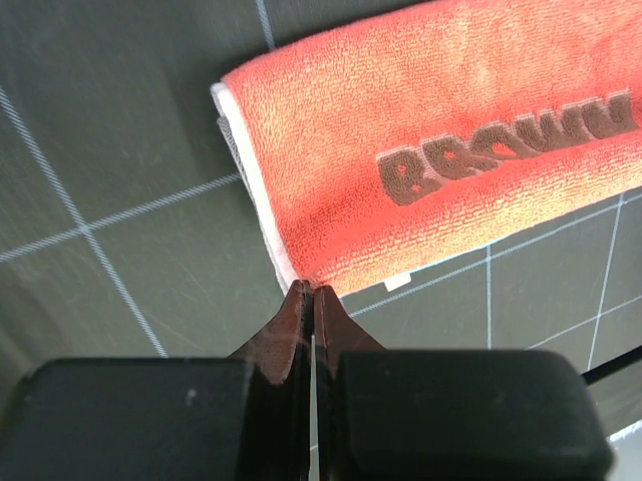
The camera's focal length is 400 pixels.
Query: How far does the towel at x=432, y=149 lie from the point of view of this shot in cm?
Result: About 17.9 cm
Query: Tell me the distance between the camera and the spot at pixel x=48, y=103. (Unit: cm)
Result: About 15.1 cm
Query: Find the depth of the spot at pixel x=59, y=273. (Unit: cm)
Result: About 18.0 cm
Query: Depth to the spot at pixel x=242, y=113, please. (Unit: cm)
Result: About 15.1 cm
Query: Could you estimate how far the spot at pixel x=90, y=274 is from the camera in cm?
Result: About 18.5 cm
